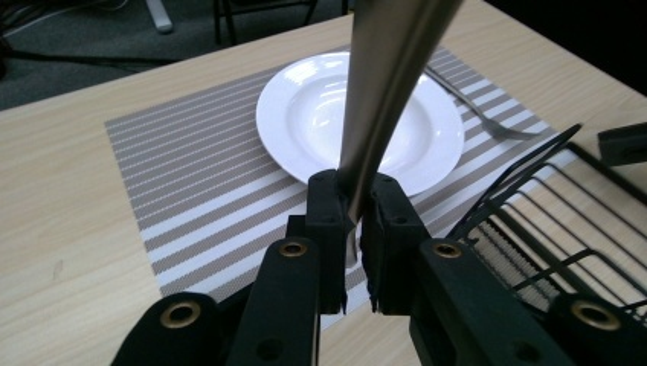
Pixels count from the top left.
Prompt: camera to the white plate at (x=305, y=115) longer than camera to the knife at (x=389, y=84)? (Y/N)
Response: Y

